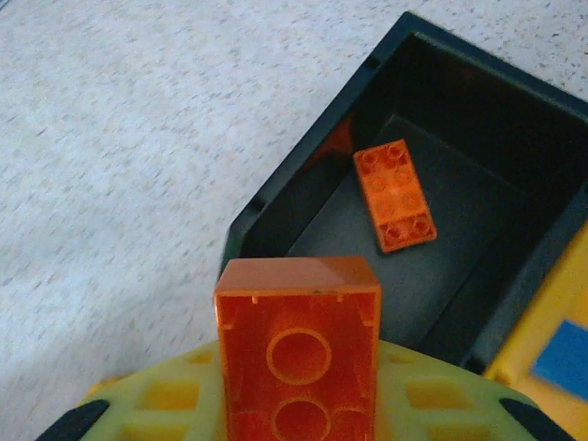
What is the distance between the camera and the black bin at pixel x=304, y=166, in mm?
approx. 175 mm
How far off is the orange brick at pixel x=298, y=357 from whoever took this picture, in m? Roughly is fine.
approx. 0.08 m
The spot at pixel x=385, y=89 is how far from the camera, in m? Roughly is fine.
approx. 0.20 m
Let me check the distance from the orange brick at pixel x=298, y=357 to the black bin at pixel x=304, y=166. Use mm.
approx. 113 mm
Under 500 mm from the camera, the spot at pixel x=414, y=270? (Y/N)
Y
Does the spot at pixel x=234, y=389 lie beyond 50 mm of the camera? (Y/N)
Y
